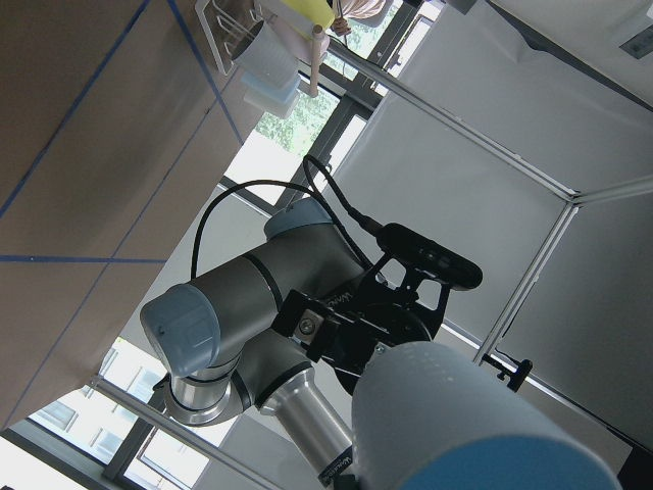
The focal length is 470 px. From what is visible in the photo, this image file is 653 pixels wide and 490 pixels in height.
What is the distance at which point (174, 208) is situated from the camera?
114.1 cm

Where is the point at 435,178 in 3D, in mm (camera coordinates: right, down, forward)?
(619, -398, 2715)

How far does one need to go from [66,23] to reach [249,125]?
854 millimetres

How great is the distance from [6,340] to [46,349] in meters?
0.18

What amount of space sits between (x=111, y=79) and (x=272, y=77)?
0.23m

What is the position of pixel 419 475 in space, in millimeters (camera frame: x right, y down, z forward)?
(25, 61, 127)

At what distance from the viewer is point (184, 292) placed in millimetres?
444

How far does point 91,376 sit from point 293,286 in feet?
3.55

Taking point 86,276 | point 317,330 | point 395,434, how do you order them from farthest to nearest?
point 86,276 → point 317,330 → point 395,434

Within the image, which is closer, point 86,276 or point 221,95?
point 86,276

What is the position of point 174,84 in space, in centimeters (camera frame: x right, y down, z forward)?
(-24.6, -26.4, 76.7)

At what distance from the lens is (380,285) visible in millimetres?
405

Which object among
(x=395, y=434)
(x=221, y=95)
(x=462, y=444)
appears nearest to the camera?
(x=462, y=444)

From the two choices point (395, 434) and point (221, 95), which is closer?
point (395, 434)

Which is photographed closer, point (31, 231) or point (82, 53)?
point (82, 53)

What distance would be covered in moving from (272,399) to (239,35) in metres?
0.65

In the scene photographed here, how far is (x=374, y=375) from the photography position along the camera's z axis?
203 mm

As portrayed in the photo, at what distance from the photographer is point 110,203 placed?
31.67 inches

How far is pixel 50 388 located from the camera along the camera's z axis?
106.6 centimetres

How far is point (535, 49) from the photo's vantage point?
9.305 feet

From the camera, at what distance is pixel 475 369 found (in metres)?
0.19

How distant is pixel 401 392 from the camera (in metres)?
0.17

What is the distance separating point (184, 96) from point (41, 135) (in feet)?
1.07
